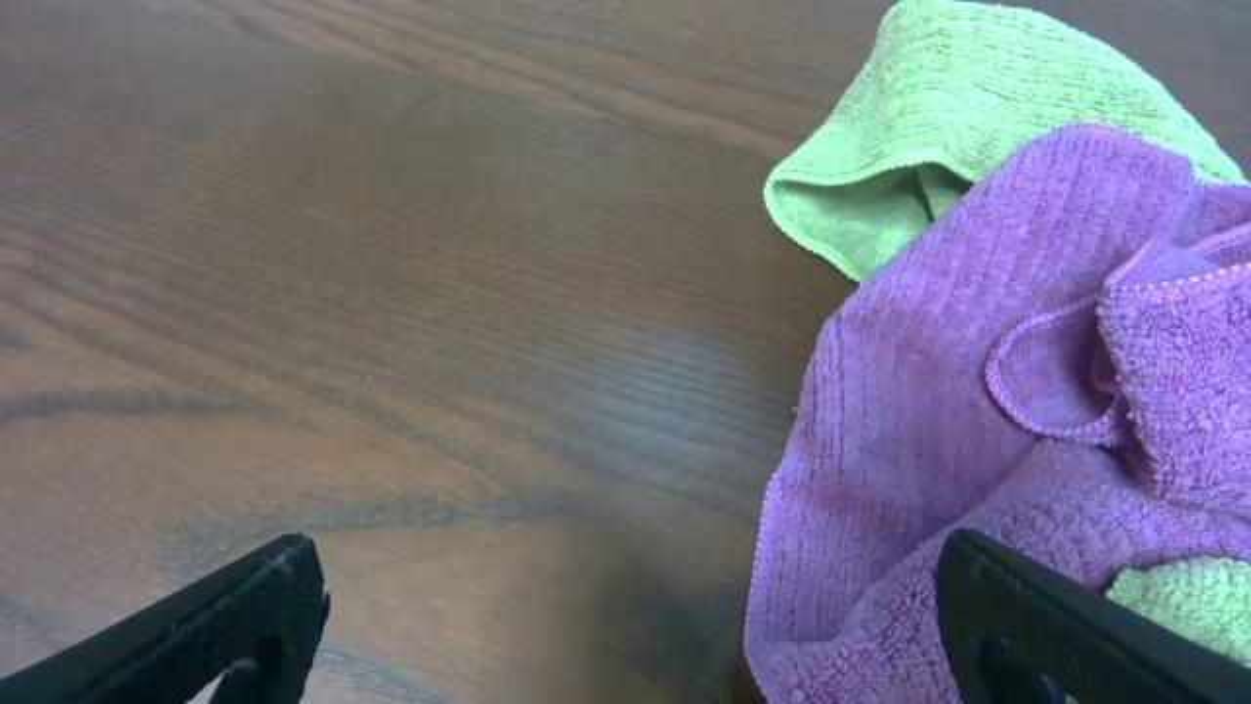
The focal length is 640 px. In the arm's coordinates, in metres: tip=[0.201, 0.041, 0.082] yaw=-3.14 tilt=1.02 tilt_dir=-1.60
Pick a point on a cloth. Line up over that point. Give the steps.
Cloth: pixel (984, 75)
Where the gripper would land: (597, 668)
Gap right in the picture ≈ 0.126 m
Gap up in the picture ≈ 0.178 m
Picture right, in the arm's axes = (cos(yaw), sin(yaw)) = (cos(-3.14), sin(-3.14)) = (-1.000, -0.002)
Picture up, in the arm's axes = (-sin(yaw), cos(yaw)) = (0.002, -1.000)
Move = gap right * picture right + gap up * picture up = 0.126 * (-1.000, -0.002) + 0.178 * (0.002, -1.000) = (-0.126, -0.178) m
Target = tip + move = (0.201, 0.041) + (-0.126, -0.178) = (0.075, -0.137) m
Distance to move = sqrt((-0.126)^2 + (-0.178)^2) = 0.218 m
Lined up to begin with (within 0.02 m)? 0.218 >= 0.02, so no
